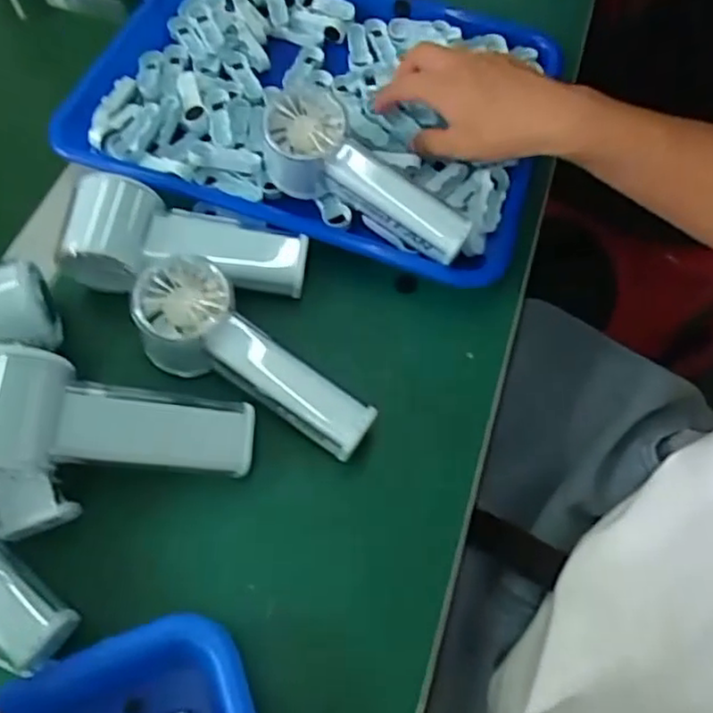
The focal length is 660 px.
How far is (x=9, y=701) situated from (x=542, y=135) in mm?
403

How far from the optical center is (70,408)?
0.334 metres

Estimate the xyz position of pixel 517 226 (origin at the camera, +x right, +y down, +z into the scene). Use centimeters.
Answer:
(10.8, -9.0, 44.0)

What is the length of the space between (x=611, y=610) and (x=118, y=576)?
26.4cm

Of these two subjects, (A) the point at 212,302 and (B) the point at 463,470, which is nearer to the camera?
(A) the point at 212,302

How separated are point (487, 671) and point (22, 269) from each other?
36.7 cm

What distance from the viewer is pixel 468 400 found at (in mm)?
415

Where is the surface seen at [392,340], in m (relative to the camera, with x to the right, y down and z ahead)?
(0.023, -0.013, 0.431)

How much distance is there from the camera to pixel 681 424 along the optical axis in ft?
1.622

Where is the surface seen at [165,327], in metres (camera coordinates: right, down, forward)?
(-0.110, -0.018, 0.377)

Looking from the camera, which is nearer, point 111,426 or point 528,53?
point 111,426

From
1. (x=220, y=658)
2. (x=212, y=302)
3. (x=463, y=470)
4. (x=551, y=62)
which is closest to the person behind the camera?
(x=220, y=658)

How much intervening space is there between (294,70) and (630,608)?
16.86 inches

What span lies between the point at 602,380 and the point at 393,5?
13.41 inches

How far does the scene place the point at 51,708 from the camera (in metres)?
0.330

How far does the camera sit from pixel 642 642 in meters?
0.337

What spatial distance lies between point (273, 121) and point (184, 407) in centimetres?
18.4

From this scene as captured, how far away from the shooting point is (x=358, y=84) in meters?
0.495

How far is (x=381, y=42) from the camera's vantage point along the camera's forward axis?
0.519m

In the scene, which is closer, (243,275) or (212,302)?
(212,302)

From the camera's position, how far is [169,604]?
38.1cm

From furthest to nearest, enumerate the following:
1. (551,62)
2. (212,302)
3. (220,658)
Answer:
1. (551,62)
2. (212,302)
3. (220,658)

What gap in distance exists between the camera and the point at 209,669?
335 millimetres
